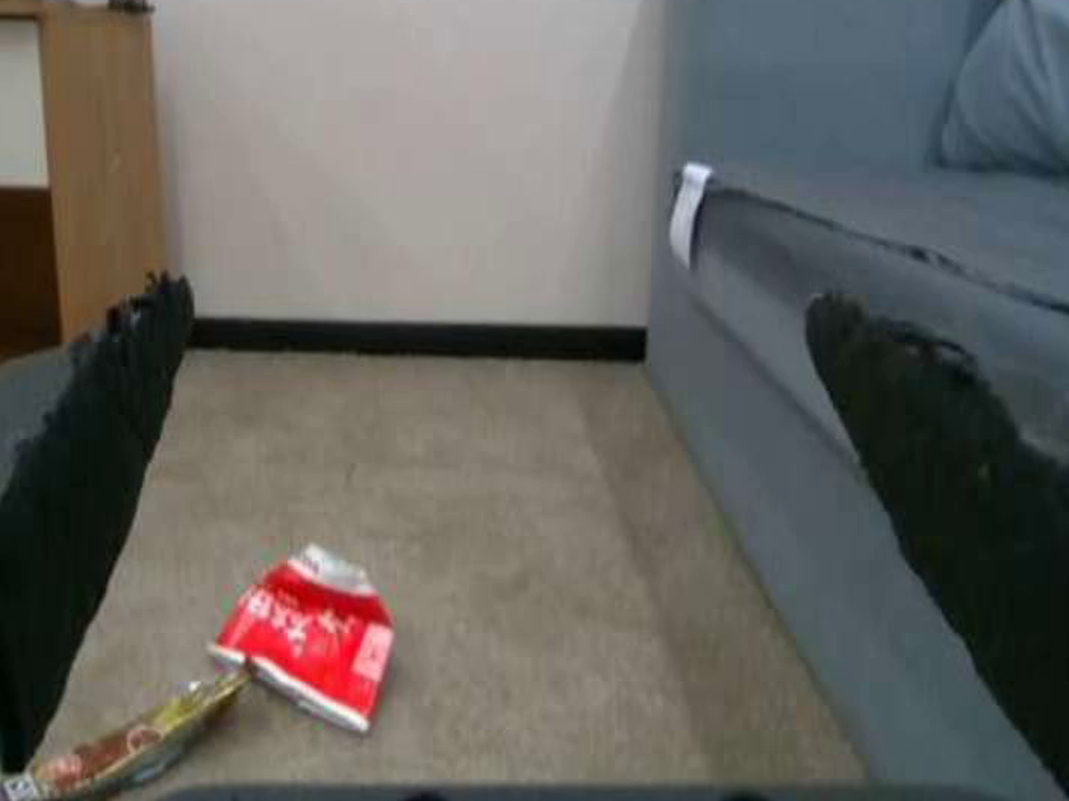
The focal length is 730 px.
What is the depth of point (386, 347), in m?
1.308
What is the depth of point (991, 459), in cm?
8.5
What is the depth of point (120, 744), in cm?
55.2
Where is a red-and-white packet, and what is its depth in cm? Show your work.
Position in the image: (305, 638)
Edge pixels: (246, 590), (386, 669)
Span in pixels = sqrt((386 - 246)^2 + (669 - 590)^2) = 161 px
Actual span: about 14.9 cm
Depth = focal length * actual span / span in pixels = 730 * 14.9 / 161 = 67.6 cm
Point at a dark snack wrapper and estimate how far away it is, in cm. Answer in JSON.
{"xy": [115, 745], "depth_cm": 54.9}
